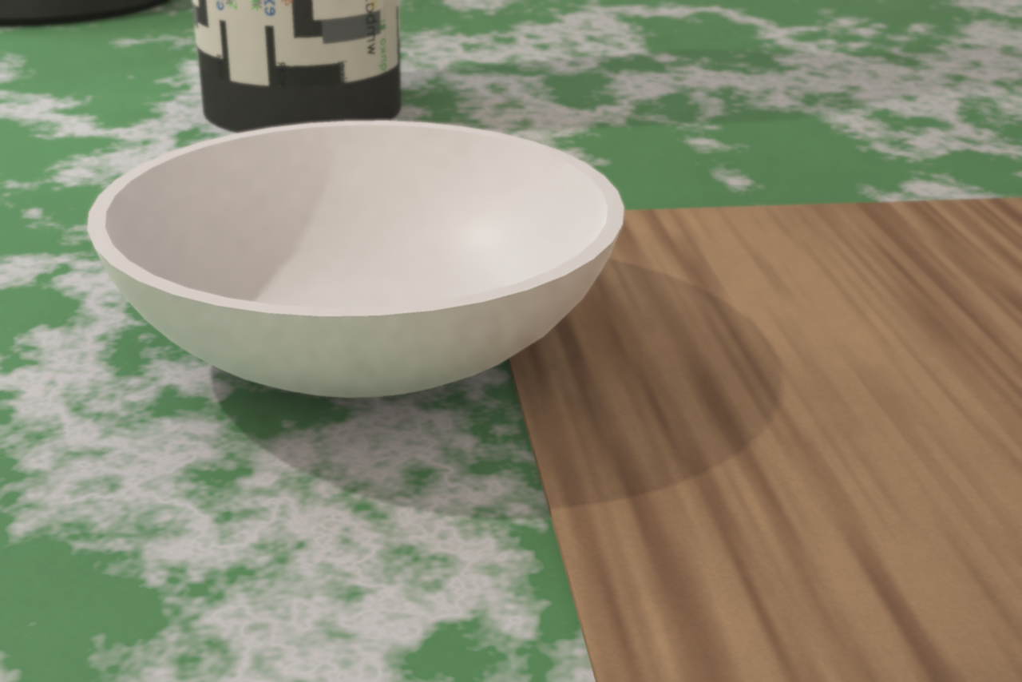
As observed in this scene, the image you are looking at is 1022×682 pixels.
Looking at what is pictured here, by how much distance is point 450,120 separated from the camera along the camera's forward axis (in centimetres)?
38.7

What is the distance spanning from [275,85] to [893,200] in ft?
0.546

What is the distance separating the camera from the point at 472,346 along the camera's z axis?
0.701 feet

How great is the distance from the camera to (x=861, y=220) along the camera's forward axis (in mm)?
317

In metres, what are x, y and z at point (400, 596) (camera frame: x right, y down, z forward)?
(-0.016, 0.036, 0.189)

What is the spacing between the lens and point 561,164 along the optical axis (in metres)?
0.266

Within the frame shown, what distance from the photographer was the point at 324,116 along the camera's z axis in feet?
1.207

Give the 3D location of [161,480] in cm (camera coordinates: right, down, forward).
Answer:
(-5.7, 2.3, 21.5)

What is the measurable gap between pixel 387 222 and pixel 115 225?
6.3cm

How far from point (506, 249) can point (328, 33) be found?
11.8cm

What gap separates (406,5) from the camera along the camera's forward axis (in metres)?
0.515

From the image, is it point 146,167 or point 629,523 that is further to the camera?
point 146,167

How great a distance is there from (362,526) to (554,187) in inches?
3.65

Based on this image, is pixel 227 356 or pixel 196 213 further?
pixel 196 213

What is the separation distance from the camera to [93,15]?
1.579 feet

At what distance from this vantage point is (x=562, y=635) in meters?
0.182

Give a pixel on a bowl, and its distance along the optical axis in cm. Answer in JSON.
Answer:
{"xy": [357, 251], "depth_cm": 28.0}

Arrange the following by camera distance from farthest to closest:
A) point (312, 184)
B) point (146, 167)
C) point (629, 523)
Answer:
point (312, 184)
point (146, 167)
point (629, 523)
